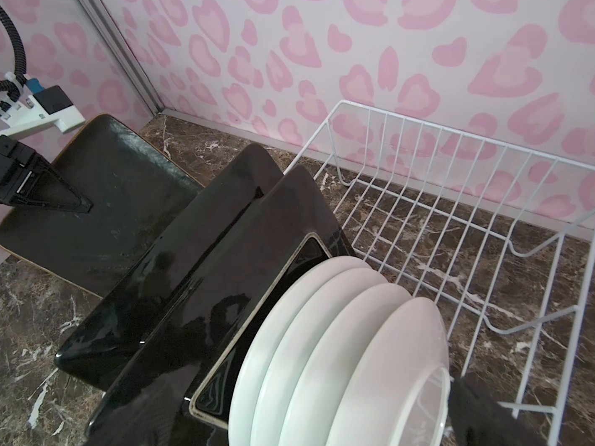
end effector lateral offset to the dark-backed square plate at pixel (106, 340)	left 5.4 in
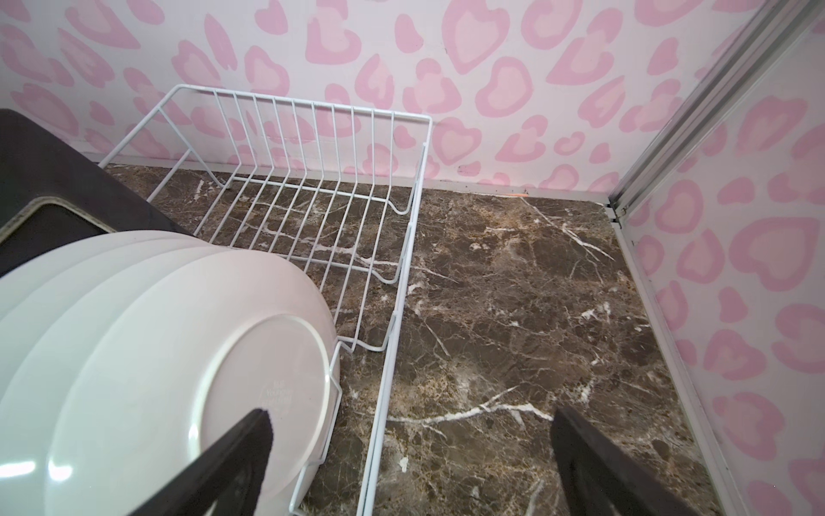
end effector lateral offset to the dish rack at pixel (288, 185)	left 7.6 in
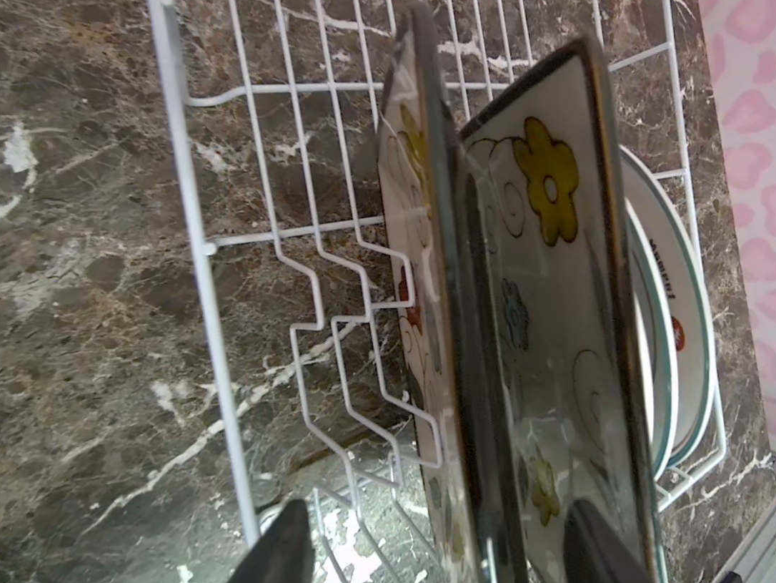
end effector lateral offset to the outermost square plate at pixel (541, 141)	right 1.4 in
